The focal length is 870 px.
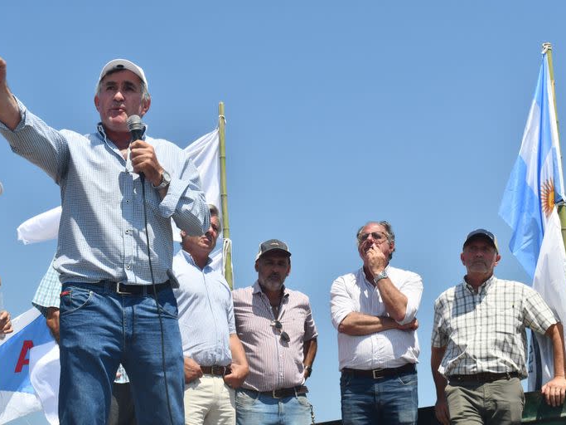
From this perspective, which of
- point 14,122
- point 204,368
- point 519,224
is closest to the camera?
point 14,122

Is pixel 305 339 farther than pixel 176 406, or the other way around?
pixel 305 339

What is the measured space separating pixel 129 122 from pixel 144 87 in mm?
350

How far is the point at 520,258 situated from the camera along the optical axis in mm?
7854

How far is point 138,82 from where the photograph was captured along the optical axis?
397cm

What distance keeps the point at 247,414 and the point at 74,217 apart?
9.79 ft

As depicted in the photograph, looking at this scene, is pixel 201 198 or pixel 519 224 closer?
pixel 201 198

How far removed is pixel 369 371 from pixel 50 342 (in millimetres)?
3912

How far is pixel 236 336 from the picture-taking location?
21.0ft

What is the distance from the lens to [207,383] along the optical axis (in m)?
5.97

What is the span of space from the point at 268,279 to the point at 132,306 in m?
3.19

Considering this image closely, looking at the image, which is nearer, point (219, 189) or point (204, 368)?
point (204, 368)

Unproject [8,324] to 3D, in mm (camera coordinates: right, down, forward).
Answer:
(-1659, 679, 5262)

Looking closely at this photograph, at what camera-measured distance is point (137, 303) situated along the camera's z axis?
142 inches

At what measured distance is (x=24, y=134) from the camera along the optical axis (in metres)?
3.52

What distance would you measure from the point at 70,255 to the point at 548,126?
594cm

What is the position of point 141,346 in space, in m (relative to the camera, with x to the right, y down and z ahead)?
(-0.58, 0.55, 3.55)

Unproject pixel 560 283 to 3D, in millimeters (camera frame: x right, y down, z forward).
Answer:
(2291, 585, 7166)

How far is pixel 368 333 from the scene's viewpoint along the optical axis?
6389 millimetres

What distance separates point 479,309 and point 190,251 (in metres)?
2.19

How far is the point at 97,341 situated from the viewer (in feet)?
11.5

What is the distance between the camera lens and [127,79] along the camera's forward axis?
12.9 ft

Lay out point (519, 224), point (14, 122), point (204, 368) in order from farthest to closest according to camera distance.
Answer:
point (519, 224) → point (204, 368) → point (14, 122)
